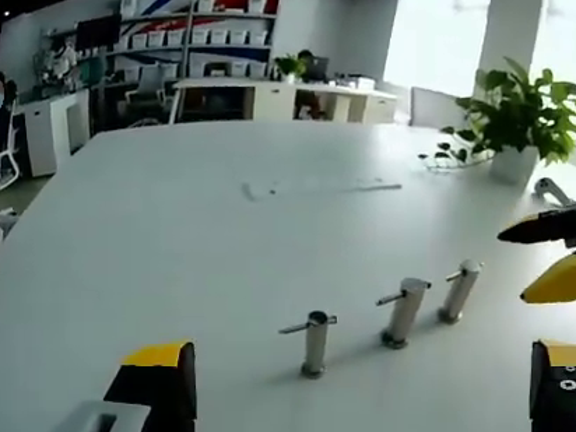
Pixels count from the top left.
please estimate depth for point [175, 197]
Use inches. ~17.7 in.
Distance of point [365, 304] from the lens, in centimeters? ~27.2 cm.
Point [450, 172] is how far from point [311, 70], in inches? ~130.2 in.
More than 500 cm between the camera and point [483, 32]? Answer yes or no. No.
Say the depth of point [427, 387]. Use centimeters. ~18.4 cm.
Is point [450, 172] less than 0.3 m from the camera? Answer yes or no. No.
